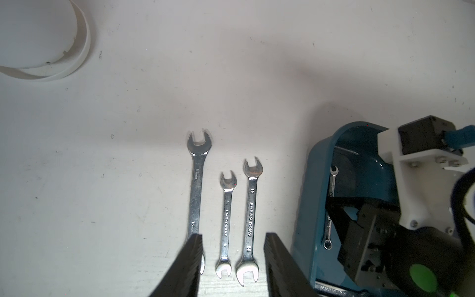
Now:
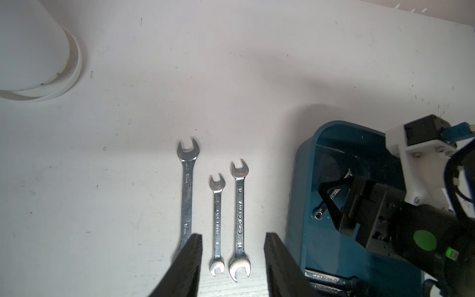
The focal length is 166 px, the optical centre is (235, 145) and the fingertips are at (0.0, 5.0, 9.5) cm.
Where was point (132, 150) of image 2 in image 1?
[140, 140]
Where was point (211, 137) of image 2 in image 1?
[224, 131]
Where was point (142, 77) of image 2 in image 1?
[153, 61]
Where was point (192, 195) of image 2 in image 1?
[201, 192]
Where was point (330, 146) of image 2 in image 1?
[352, 149]
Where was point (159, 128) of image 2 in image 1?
[169, 118]
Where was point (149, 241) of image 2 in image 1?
[155, 236]
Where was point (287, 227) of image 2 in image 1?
[295, 234]
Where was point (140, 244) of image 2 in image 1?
[145, 238]
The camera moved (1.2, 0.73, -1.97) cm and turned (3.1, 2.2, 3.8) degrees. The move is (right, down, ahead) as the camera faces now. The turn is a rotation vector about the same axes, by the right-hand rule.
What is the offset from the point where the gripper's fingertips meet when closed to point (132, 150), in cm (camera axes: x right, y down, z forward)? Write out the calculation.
Same point in image 1: (140, 140)
Lens distortion: small
Corrected for the turn = (140, 140) rotated by (-3.1, -2.2, -3.8) degrees = (131, 156)
Parallax in y = 156 - 150 = 6 px, too small to triangulate
Depth by eye ≈ 23.8 cm
Right of the camera = (x - centre x) × depth / focal length = (132 - 235) × 23.8 / 166 = -14.8 cm
Down from the camera = (y - centre y) × depth / focal length = (150 - 145) × 23.8 / 166 = 0.7 cm
Offset = (right, down, depth) - fingertips = (-14.8, 0.7, 23.8) - (0.0, 5.0, 9.5) = (-14.8, -4.3, 14.3) cm
Between the fingers? no
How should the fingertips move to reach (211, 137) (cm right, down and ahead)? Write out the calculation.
Same point in image 1: (224, 131)
Lens distortion: small
Corrected for the turn = (224, 131) rotated by (-3.1, -2.2, -3.8) degrees = (217, 141)
Parallax in x = 217 - 211 = 6 px, too small to triangulate
Depth by eye ≈ 26.2 cm
Right of the camera = (x - centre x) × depth / focal length = (211 - 235) × 26.2 / 166 = -3.8 cm
Down from the camera = (y - centre y) × depth / focal length = (137 - 145) × 26.2 / 166 = -1.3 cm
Offset = (right, down, depth) - fingertips = (-3.8, -1.3, 26.2) - (0.0, 5.0, 9.5) = (-3.8, -6.3, 16.7) cm
Between the fingers? no
